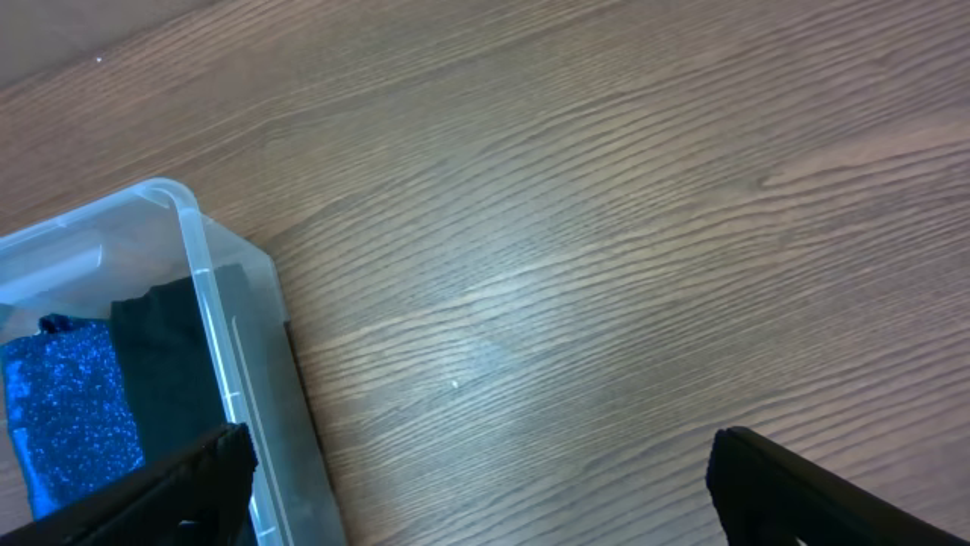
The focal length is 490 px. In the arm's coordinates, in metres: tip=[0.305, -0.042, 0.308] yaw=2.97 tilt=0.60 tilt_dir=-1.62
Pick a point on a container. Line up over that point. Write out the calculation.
Container: at (85, 260)
Going straight down, the gripper lands at: (513, 375)
Error right in the picture ≈ -0.318 m
Error up in the picture ≈ 0.083 m
Picture right, in the arm's axes = (cos(yaw), sin(yaw)) = (cos(2.97), sin(2.97)) = (-0.985, 0.171)
Picture up, in the arm's axes = (-sin(yaw), cos(yaw)) = (-0.171, -0.985)
Move = error right × picture right + error up × picture up = -0.318 × (-0.985, 0.171) + 0.083 × (-0.171, -0.985) = (0.299, -0.136) m
Target = tip + move = (0.305, -0.042) + (0.299, -0.136) = (0.604, -0.178) m
Length of the move = √(0.299² + (-0.136)²) = 0.328 m
Lined up before moving (within 0.02 m)? 0.328 ≥ 0.02, so no
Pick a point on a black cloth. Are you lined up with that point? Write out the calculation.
Black cloth: at (156, 328)
Going straight down, the gripper lands at: (513, 375)
Error right in the picture ≈ -0.255 m
Error up in the picture ≈ 0.033 m
Picture right, in the arm's axes = (cos(yaw), sin(yaw)) = (cos(2.97), sin(2.97)) = (-0.985, 0.171)
Picture up, in the arm's axes = (-sin(yaw), cos(yaw)) = (-0.171, -0.985)
Move = error right × picture right + error up × picture up = -0.255 × (-0.985, 0.171) + 0.033 × (-0.171, -0.985) = (0.246, -0.076) m
Target = tip + move = (0.305, -0.042) + (0.246, -0.076) = (0.551, -0.118) m
Length of the move = √(0.246² + (-0.076)²) = 0.257 m
Lined up (within 0.02 m)? 0.257 ≥ 0.02, so no
